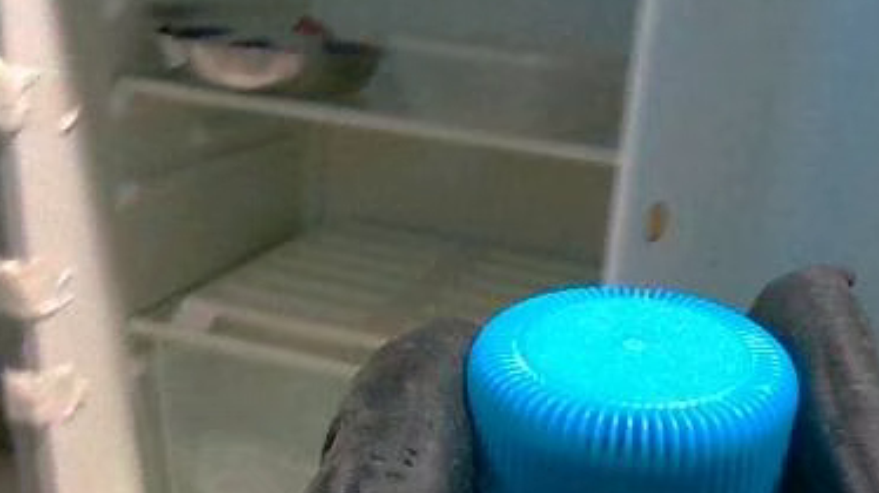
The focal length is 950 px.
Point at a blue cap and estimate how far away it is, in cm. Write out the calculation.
Location: (631, 419)
Edge pixels: (472, 419), (784, 458)
Size in pixels = √((784 − 472)² + (458 − 419)²) = 314 px
Actual size ≈ 2.6 cm
Depth = focal length × actual size / size in pixels = 950 × 2.6 / 314 = 7.9 cm
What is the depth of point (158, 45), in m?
0.686
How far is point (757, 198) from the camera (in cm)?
36.8
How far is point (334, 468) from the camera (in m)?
0.071
